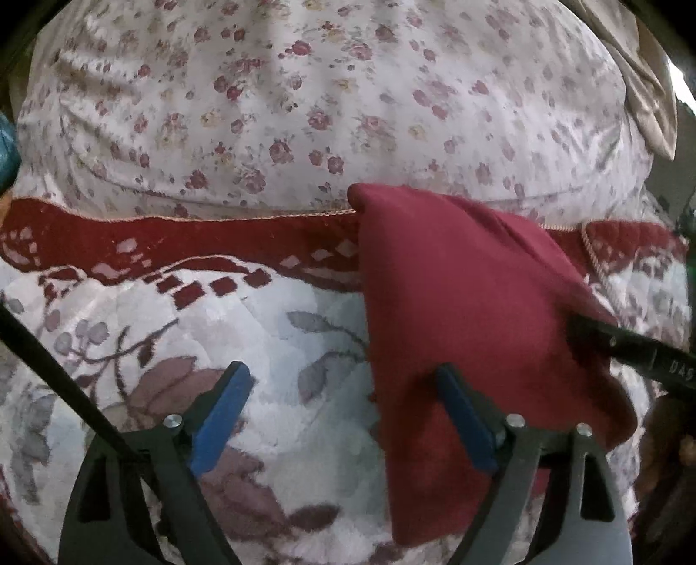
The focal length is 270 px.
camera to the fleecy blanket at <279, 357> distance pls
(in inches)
6.7 inches

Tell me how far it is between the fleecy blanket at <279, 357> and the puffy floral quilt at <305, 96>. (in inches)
11.2 inches

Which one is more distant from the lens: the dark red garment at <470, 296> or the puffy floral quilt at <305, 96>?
the puffy floral quilt

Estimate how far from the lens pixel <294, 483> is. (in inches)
4.5 inches

